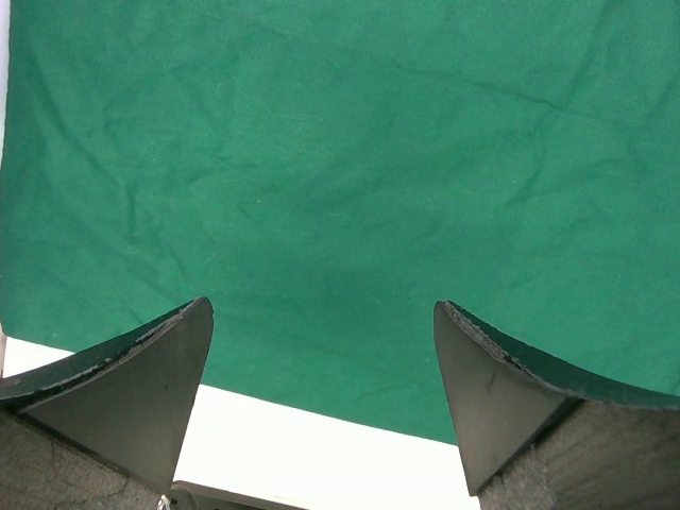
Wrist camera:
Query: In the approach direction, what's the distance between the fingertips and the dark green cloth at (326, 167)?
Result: 178 millimetres
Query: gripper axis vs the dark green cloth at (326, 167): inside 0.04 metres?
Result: no
